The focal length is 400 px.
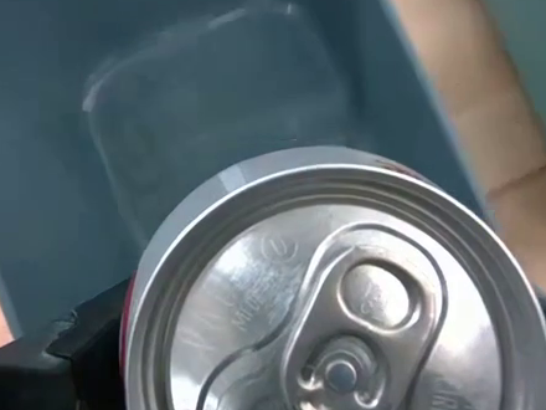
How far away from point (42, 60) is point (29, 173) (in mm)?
49

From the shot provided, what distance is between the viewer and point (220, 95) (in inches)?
7.25

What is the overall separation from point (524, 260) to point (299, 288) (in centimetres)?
16.6

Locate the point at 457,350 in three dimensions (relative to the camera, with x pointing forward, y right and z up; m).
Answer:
(0.064, 0.029, -0.023)

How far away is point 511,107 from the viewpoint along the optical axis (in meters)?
0.191

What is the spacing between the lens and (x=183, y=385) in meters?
0.064

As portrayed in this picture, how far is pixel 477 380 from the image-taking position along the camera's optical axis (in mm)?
63

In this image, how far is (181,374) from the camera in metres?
0.064

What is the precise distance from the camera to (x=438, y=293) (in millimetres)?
65

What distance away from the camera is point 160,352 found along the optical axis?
0.064 meters

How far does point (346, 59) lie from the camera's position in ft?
0.568

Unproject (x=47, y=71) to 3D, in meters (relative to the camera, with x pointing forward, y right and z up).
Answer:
(0.152, -0.087, 0.052)

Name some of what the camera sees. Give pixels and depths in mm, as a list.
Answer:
- blue-grey bin [10,168]: 119 mm
- soda can [338,306]: 63 mm

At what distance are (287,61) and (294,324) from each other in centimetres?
14.8

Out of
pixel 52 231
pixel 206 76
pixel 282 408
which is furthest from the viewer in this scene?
pixel 206 76

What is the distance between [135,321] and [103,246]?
4.14 inches

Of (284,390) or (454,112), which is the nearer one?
(284,390)

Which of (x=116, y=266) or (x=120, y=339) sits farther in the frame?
(x=116, y=266)
